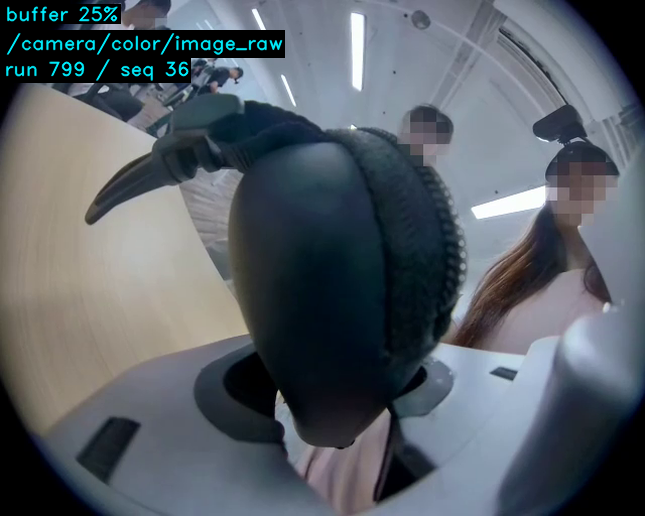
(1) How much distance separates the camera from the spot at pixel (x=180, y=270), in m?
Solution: The spot at pixel (x=180, y=270) is at a depth of 0.27 m.
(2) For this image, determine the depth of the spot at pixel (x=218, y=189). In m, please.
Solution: The distance from the camera to the spot at pixel (x=218, y=189) comes out to 2.21 m.
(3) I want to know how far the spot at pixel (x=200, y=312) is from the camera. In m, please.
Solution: From the lens, the spot at pixel (x=200, y=312) is about 0.25 m away.
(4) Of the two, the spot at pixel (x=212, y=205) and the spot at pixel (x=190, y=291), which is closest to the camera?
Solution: Between the spot at pixel (x=212, y=205) and the spot at pixel (x=190, y=291), the one more in the foreground is the spot at pixel (x=190, y=291).
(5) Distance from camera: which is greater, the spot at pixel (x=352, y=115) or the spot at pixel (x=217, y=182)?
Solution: Of the pair the spot at pixel (x=352, y=115) and the spot at pixel (x=217, y=182), the one farther out is the spot at pixel (x=352, y=115).
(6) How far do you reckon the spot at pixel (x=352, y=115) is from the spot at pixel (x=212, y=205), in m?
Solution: The real-world distance between the spot at pixel (x=352, y=115) and the spot at pixel (x=212, y=205) is approximately 4.06 m.
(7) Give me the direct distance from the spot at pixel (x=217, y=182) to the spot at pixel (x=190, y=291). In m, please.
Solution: Measured point to point, the spot at pixel (x=217, y=182) and the spot at pixel (x=190, y=291) are 2.98 m apart.
